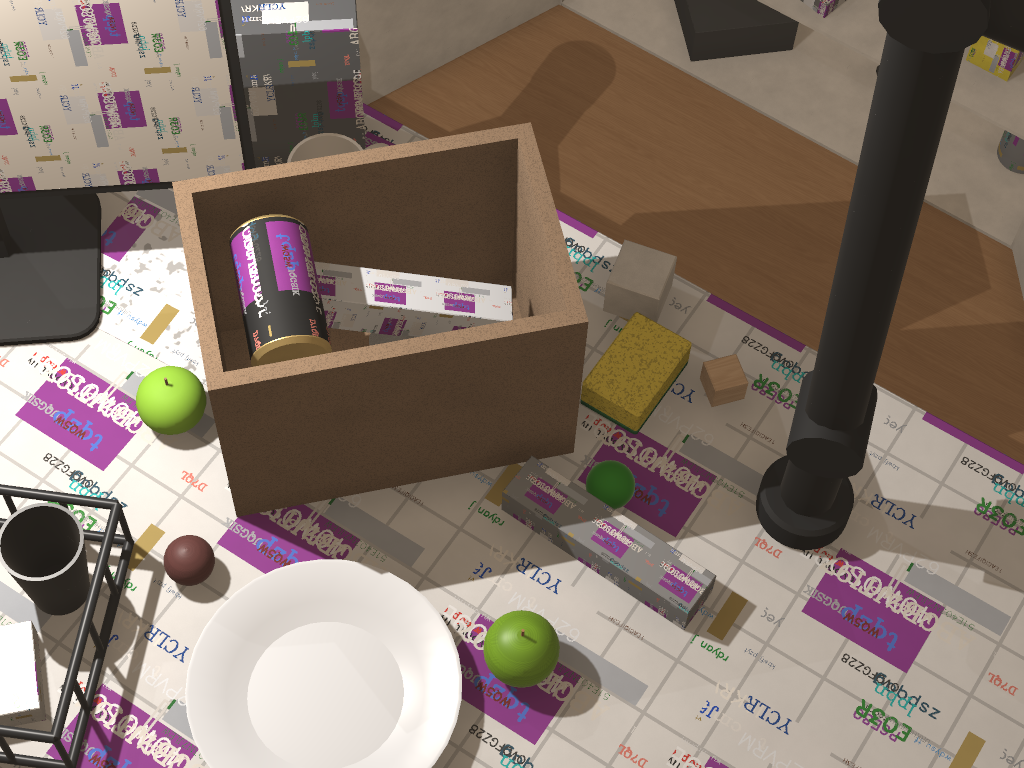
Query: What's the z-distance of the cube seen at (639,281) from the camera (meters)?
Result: 1.72 meters
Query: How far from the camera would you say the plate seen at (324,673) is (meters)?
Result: 1.58 meters
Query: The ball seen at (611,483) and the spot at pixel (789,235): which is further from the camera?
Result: The spot at pixel (789,235)
